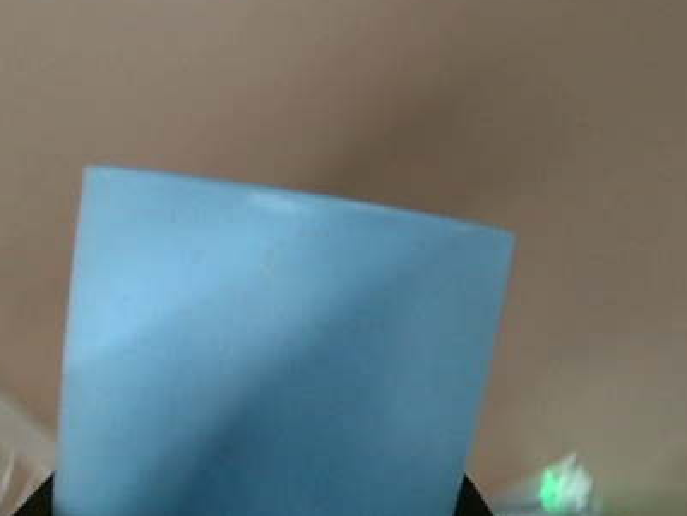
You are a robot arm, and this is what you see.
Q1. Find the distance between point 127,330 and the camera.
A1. 0.137 m

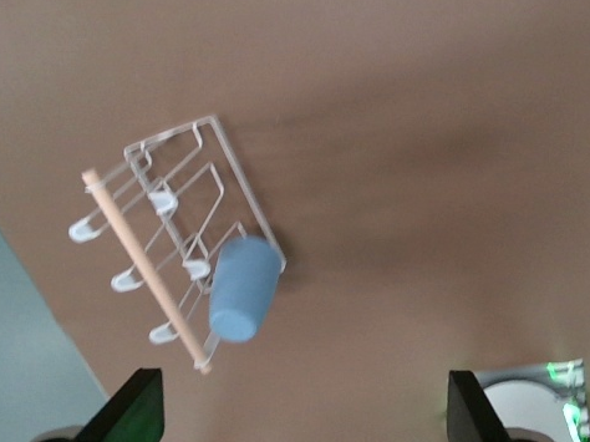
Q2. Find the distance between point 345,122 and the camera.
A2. 0.566 m

